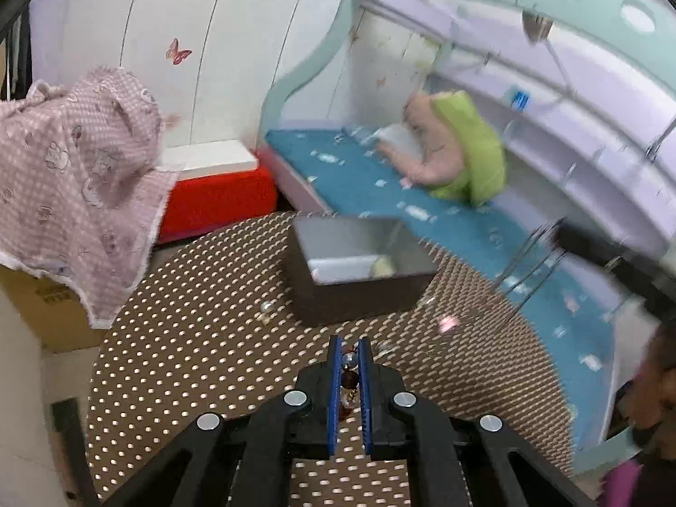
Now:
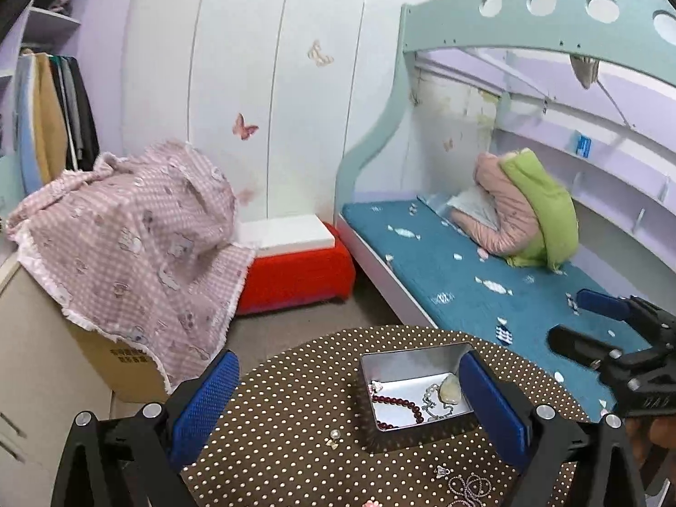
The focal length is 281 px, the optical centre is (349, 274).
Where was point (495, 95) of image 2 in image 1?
[436, 43]
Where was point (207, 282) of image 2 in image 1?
[129, 208]
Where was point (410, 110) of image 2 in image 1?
[347, 45]
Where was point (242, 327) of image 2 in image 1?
[162, 255]
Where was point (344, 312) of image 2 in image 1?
hidden
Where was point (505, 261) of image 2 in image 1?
[428, 192]
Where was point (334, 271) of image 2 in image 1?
[255, 195]
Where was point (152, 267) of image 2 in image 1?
[77, 183]
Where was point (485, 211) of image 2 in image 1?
[411, 145]
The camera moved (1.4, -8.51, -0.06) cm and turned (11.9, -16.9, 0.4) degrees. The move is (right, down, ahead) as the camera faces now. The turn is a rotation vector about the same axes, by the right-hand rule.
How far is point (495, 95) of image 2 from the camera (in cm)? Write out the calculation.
Same point in image 1: (436, 43)
Lens distortion: too large to triangulate
Depth: about 147.1 cm
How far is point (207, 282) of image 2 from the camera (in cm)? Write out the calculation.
Same point in image 1: (129, 208)
Lens distortion: too large to triangulate
Depth: about 102.3 cm
